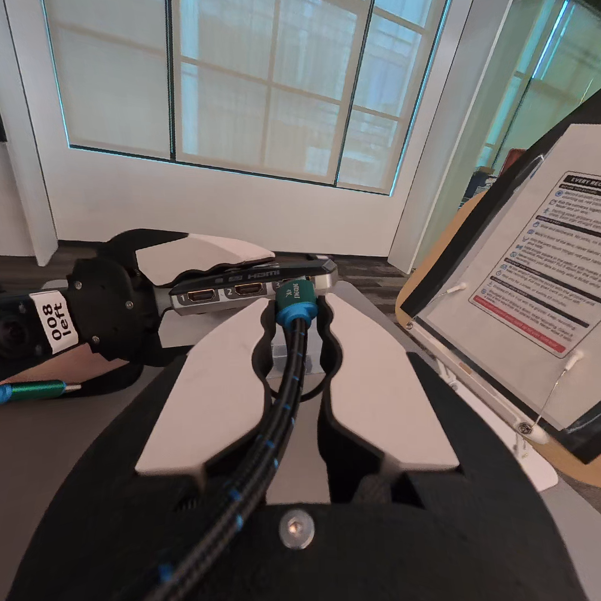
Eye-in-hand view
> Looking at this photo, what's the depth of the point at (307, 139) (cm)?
292.5
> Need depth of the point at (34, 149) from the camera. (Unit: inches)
86.1
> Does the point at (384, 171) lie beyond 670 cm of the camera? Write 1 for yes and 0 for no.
0
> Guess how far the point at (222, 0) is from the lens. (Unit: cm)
229.4
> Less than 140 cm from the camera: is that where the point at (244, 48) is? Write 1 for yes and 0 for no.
0
